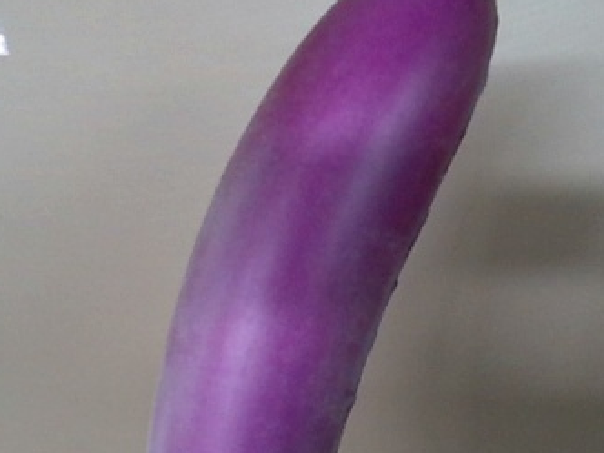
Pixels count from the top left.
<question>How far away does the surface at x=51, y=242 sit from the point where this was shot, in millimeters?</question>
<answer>I'd estimate 325 mm.</answer>
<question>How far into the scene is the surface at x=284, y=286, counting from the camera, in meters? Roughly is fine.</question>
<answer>Maybe 0.12 m.</answer>
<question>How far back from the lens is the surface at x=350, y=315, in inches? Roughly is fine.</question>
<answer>The depth is 5 in.</answer>
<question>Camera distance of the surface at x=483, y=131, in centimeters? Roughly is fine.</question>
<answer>25 cm, roughly.</answer>
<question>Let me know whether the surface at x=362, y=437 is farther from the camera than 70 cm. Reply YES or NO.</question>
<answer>NO</answer>
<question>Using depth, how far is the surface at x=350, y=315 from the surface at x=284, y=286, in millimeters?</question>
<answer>It's about 14 mm.</answer>
